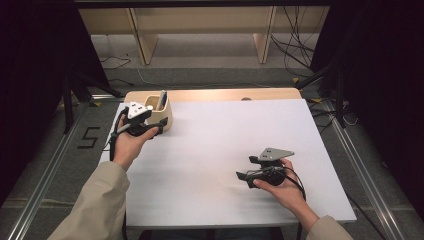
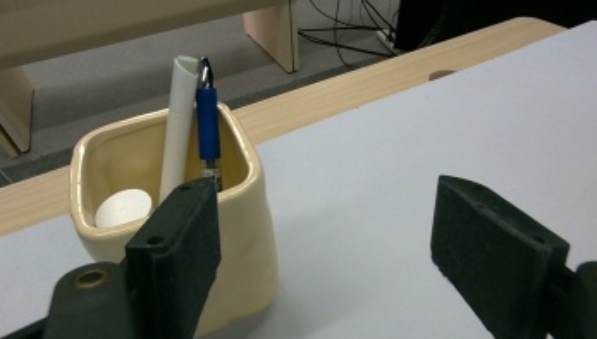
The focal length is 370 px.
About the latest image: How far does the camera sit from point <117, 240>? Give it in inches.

It's roughly 5.8 inches from the lens.

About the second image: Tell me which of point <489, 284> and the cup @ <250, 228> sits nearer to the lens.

Closer: point <489, 284>

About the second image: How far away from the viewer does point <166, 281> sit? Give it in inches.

2.7 inches.

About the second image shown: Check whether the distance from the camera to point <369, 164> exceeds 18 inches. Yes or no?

no

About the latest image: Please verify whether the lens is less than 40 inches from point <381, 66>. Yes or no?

yes

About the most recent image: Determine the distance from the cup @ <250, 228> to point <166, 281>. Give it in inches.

About 4.1 inches apart.

